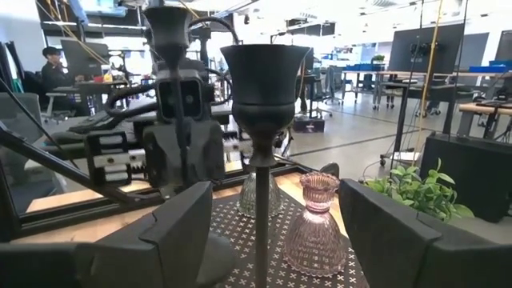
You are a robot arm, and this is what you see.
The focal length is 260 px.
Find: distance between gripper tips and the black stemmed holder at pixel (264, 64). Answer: 5.2cm away.
